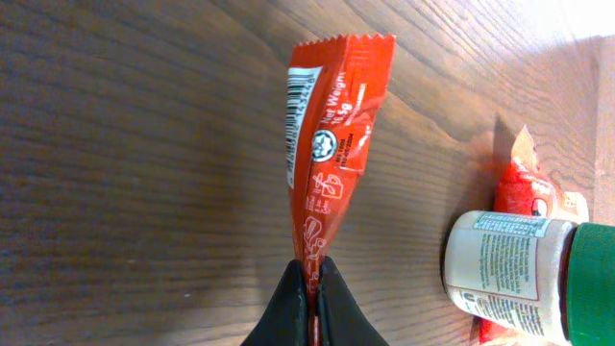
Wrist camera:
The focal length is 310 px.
Input: Which is farther away in this picture, the point at column 103, row 237 or the point at column 216, row 43?
Output: the point at column 216, row 43
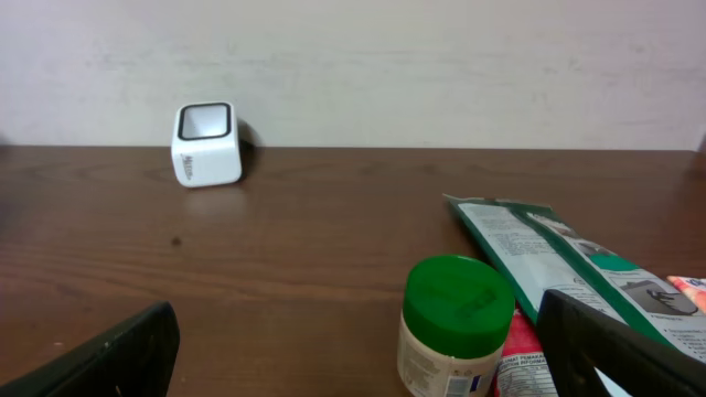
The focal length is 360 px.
Input: Which is farther away in this picture, the point at column 585, row 349 or the point at column 608, row 255?
Output: the point at column 608, row 255
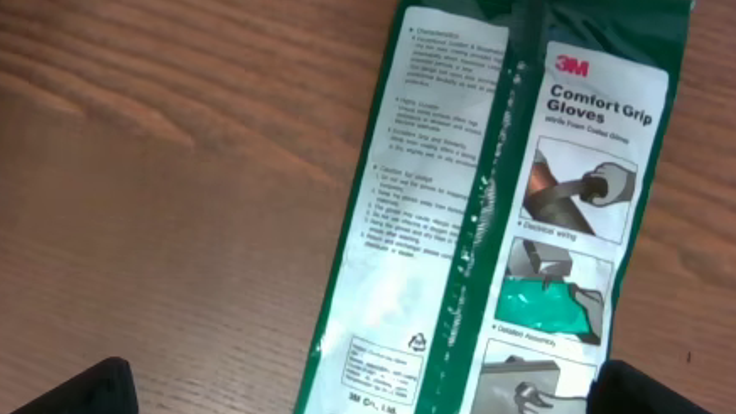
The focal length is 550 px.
Input: Which is farther away in this picture, the point at column 281, row 220 or the point at column 671, row 403?
Output: the point at column 281, row 220
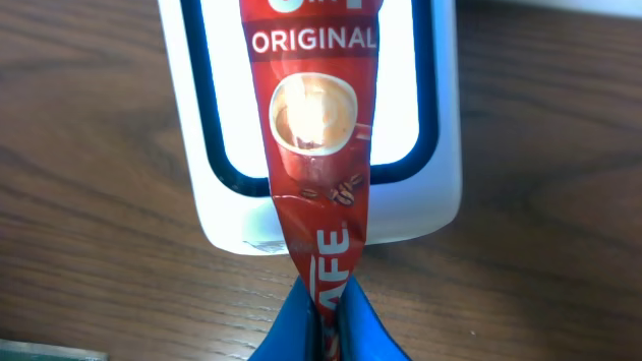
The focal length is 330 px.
Input: Which is farther away in this picture, the point at column 59, row 207 or the point at column 244, row 192?
Output: the point at column 59, row 207
